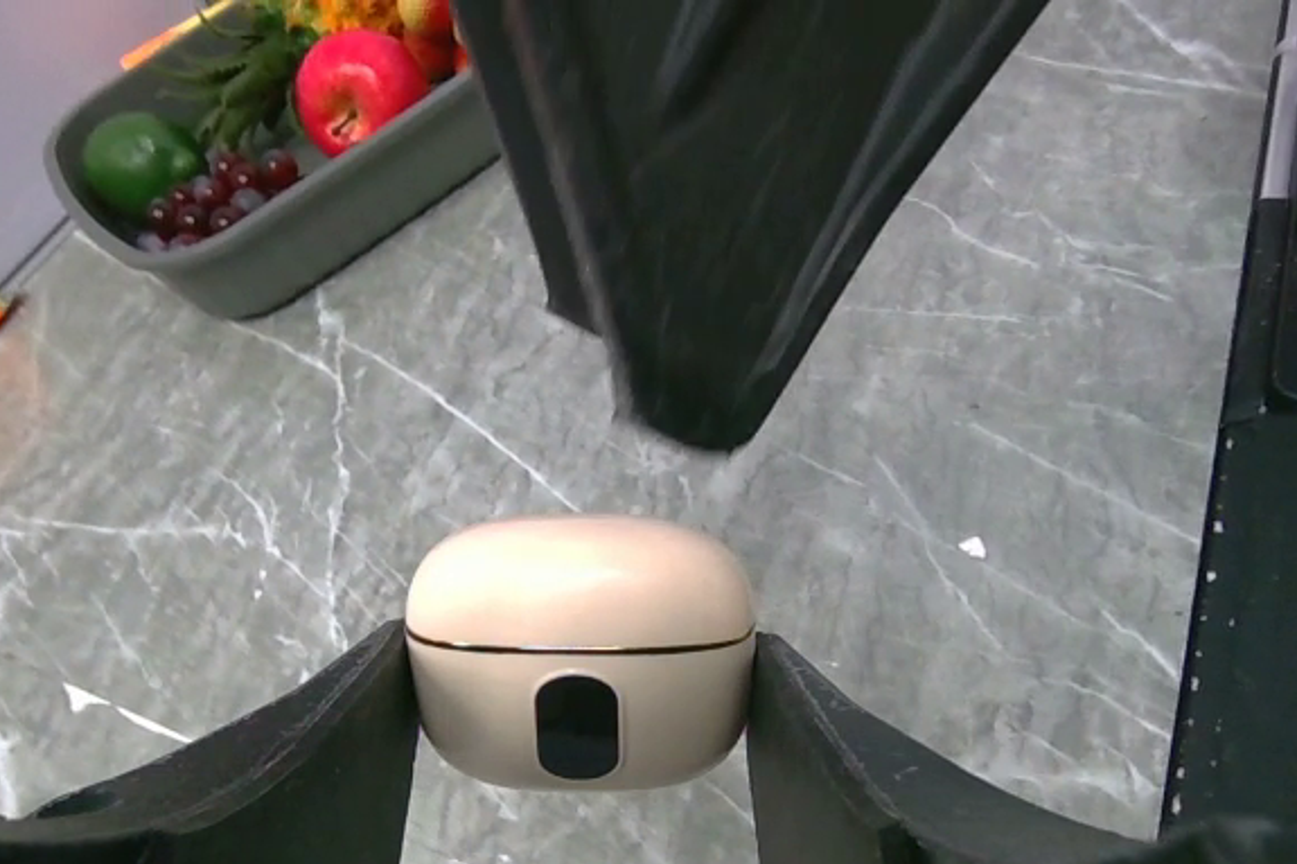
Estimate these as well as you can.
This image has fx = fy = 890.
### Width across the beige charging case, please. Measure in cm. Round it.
About 5 cm

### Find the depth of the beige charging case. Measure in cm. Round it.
About 13 cm

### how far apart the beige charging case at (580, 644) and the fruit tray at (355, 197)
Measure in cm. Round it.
About 43 cm

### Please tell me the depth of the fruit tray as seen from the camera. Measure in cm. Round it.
About 48 cm

